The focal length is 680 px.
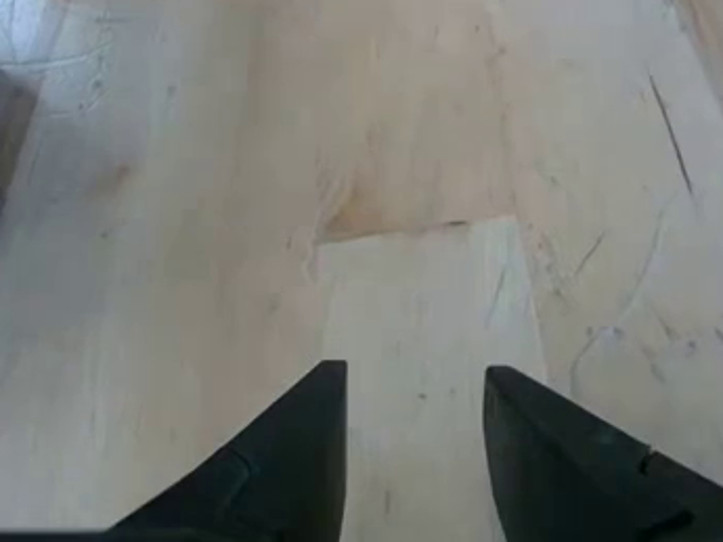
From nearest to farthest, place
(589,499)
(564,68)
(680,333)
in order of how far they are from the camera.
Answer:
(589,499)
(680,333)
(564,68)

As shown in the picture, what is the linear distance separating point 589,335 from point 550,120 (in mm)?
56

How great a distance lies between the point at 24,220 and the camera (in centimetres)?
17.9

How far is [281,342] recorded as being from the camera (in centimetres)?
14.2

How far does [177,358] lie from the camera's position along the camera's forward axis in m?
0.145

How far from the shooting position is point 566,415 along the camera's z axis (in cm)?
8.5

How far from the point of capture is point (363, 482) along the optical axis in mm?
123

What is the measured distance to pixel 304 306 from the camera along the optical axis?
0.146 metres

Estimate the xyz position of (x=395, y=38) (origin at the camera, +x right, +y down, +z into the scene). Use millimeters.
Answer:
(9, -64, 186)

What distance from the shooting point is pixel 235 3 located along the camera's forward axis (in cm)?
21.1

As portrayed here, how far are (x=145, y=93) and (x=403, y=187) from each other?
0.089 m

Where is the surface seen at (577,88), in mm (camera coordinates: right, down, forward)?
(51, -43, 162)

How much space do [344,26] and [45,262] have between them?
104 mm

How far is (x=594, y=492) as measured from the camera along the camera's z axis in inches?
2.64

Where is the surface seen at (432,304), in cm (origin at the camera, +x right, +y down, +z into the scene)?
(1.4, 0.7, 13.9)

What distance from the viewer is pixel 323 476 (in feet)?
0.262

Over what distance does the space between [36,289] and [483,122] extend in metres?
0.116

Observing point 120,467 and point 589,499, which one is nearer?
point 589,499

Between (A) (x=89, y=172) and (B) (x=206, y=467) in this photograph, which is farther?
(A) (x=89, y=172)

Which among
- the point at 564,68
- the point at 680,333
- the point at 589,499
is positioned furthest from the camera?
the point at 564,68

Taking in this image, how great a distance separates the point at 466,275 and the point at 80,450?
0.286 feet

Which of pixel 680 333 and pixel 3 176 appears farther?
pixel 3 176

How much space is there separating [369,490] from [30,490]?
70mm
